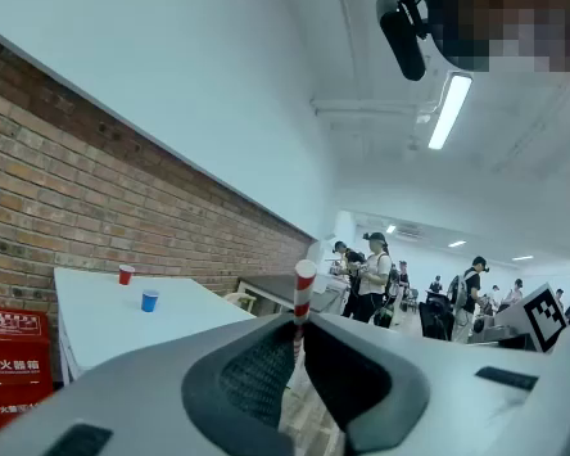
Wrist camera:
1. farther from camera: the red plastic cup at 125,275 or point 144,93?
the red plastic cup at 125,275
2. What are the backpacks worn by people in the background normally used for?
They are normally used for carrying belongings on one's back.
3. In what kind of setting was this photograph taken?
A large indoor room
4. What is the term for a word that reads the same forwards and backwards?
A palindrome
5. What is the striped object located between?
The two gripper jaws
